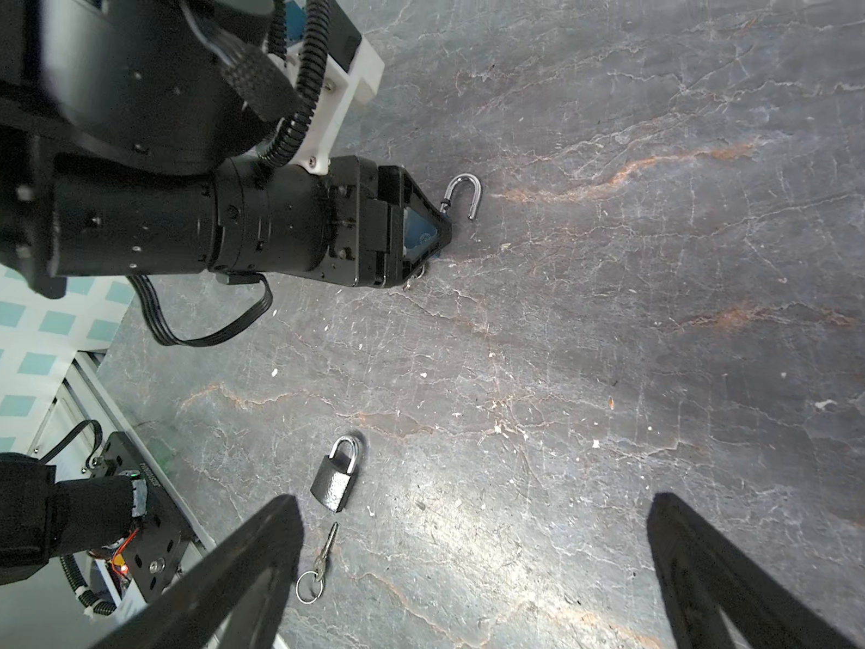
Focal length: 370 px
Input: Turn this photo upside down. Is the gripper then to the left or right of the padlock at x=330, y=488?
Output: left
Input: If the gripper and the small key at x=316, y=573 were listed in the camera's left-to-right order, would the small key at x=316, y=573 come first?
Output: yes
